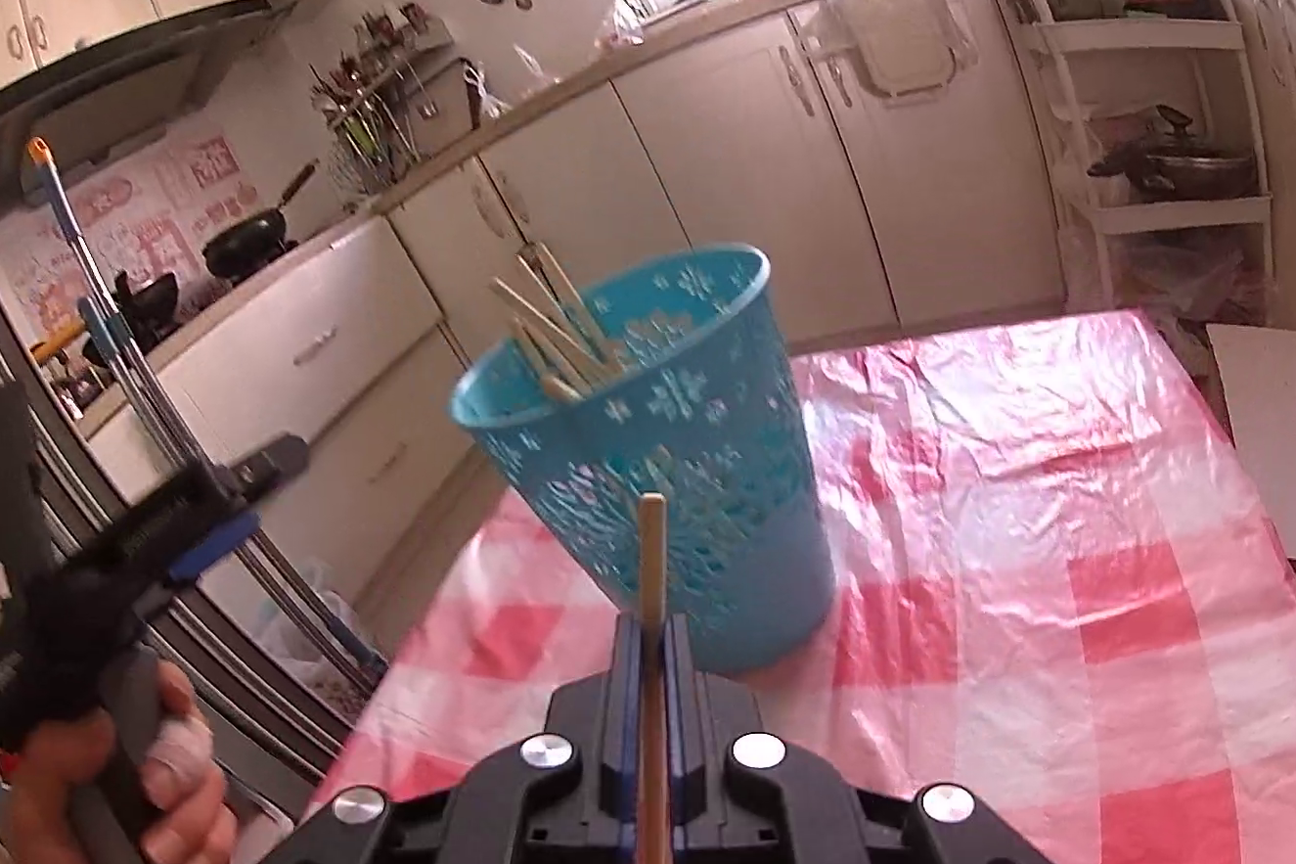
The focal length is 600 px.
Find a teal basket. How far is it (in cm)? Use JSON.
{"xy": [699, 426], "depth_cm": 18.5}
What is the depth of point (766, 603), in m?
0.238
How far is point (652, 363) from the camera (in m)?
0.168
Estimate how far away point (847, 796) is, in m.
0.065
